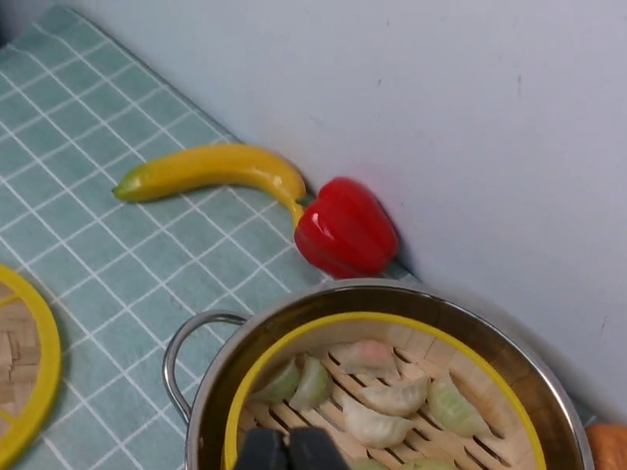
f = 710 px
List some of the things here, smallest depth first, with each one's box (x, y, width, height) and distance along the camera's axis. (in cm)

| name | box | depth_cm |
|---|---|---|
| dumpling | [341, 397, 73, 52] | 50.5 |
| dumpling | [427, 374, 64, 64] | 51.4 |
| dumpling | [359, 376, 71, 40] | 51.6 |
| dumpling | [249, 357, 52, 47] | 52.4 |
| dumpling | [288, 355, 45, 57] | 52.7 |
| dumpling | [332, 339, 68, 41] | 53.8 |
| red bell pepper | [294, 177, 105, 102] | 58.4 |
| yellow banana | [113, 144, 193, 82] | 65.9 |

